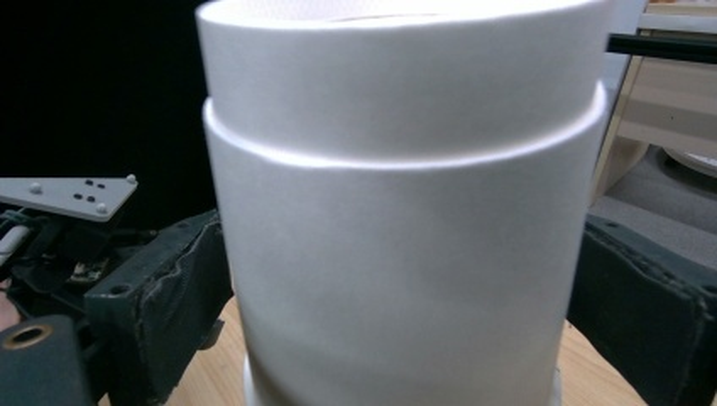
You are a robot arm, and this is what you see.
If you stretched a string from pixel 95,208 straight to pixel 640,19, how long would it be (inches)? Roughly is fine.
approx. 58 in

Compute the norm of the vector from pixel 127,246 to pixel 692,230. [inches] Roughly is fine.
approx. 67 in

How far back from the lens is pixel 640,19 (inches)? Roughly is fine.
approx. 44 in

How far off is pixel 613,61 from whoever took this picture (inches)? Roughly is fine.
approx. 48 in

Let me know the depth of pixel 95,208. [inches] Roughly is fine.
approx. 9 in

Please report the distance between the lens and pixel 127,246. [inches] Roughly is fine.
approx. 11 in

